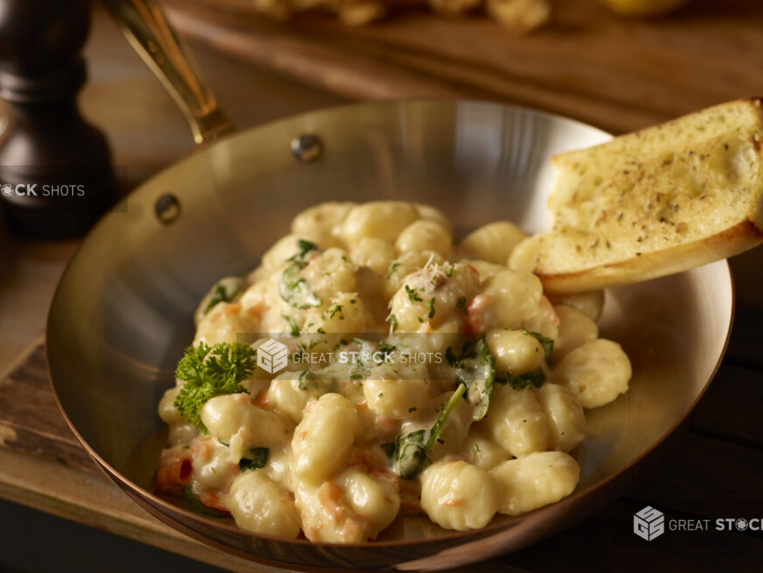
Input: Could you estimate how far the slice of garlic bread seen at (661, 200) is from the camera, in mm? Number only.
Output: 492
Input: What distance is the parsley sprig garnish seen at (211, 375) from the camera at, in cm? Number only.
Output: 48.0
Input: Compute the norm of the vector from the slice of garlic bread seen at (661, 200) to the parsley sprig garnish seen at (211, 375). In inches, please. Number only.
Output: 6.8
